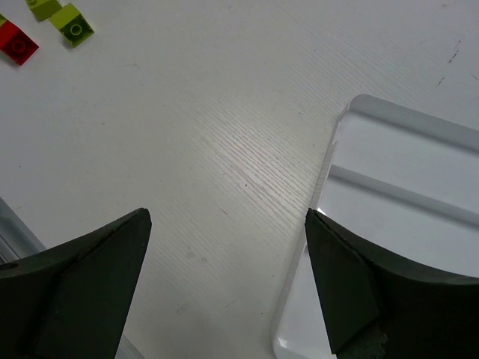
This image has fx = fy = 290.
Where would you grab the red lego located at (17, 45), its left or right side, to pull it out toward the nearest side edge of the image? left
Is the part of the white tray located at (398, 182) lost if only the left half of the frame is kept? yes
